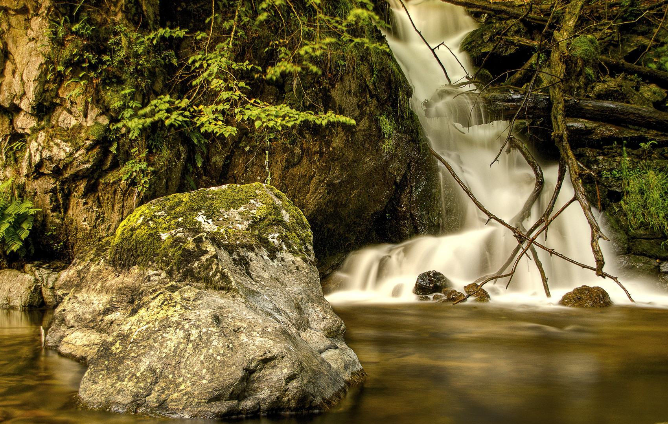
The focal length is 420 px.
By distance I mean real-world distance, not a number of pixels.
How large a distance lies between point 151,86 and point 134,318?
4.32 m

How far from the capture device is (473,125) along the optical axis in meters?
8.46

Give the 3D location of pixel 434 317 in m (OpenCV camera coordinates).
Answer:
(1.26, 1.31, 5.22)

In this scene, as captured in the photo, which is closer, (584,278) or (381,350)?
(381,350)

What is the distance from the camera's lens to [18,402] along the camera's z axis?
2521 mm

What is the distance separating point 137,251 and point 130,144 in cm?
284

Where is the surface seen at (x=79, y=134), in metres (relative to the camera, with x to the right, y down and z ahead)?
(-3.38, -1.03, 5.54)

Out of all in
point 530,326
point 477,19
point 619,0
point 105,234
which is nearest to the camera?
point 530,326

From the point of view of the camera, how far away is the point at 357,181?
24.2 feet

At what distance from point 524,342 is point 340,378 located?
7.59 feet

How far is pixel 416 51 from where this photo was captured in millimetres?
10008

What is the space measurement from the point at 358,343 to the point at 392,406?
1470mm

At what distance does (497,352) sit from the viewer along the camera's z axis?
3746 millimetres

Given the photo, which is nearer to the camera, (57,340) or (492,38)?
(57,340)

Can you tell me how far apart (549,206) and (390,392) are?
398 cm

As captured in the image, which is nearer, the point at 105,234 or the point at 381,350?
the point at 381,350

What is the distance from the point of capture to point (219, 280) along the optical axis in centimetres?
289

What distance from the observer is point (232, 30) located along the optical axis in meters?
6.45

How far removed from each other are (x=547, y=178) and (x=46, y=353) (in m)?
8.49

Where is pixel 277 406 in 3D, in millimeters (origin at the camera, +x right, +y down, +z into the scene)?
(-310, 1067, 2289)

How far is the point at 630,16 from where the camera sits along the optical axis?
10.0m

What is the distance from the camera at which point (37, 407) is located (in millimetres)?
2459

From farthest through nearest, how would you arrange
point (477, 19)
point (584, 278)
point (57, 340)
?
point (477, 19)
point (584, 278)
point (57, 340)
